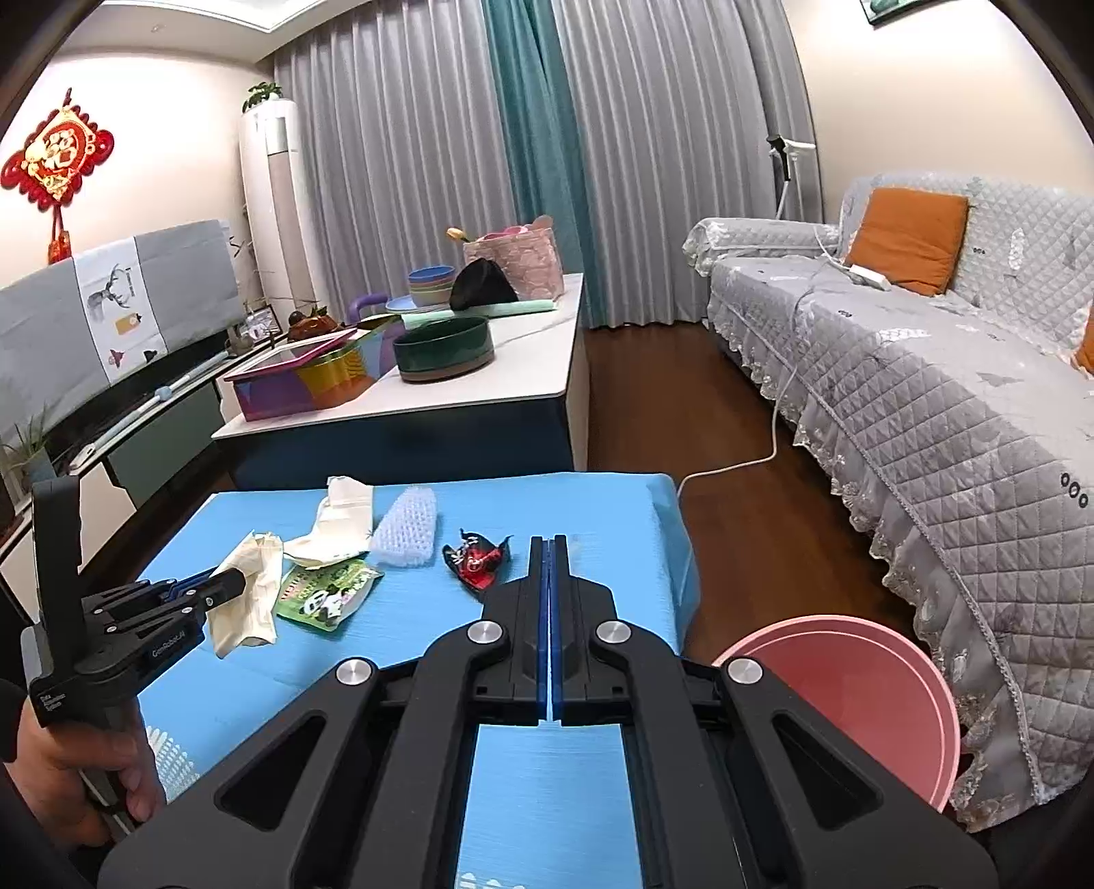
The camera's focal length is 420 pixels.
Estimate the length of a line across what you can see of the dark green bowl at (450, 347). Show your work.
Real size ≈ 13.3 cm
Edges: (395, 359), (491, 339)
Size in the image = √((491 - 395)² + (359 - 339)²) = 98 px
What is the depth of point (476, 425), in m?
0.469
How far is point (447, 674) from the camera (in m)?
0.066
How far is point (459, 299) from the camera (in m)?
0.843
